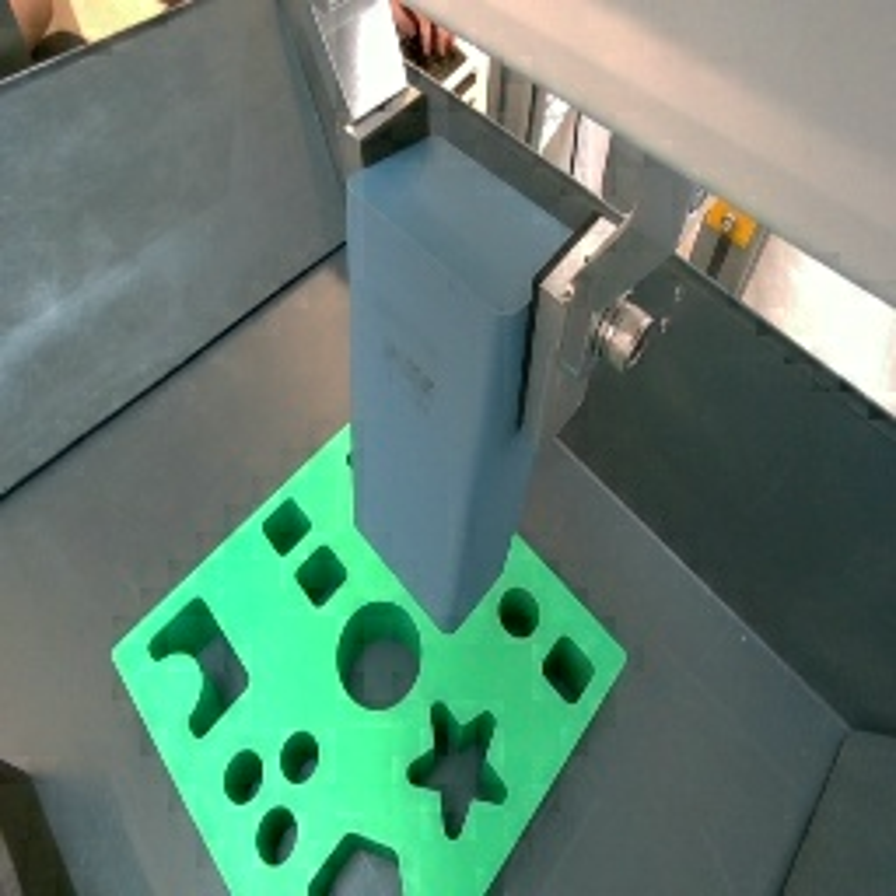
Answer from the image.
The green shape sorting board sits 319 millimeters from the camera.
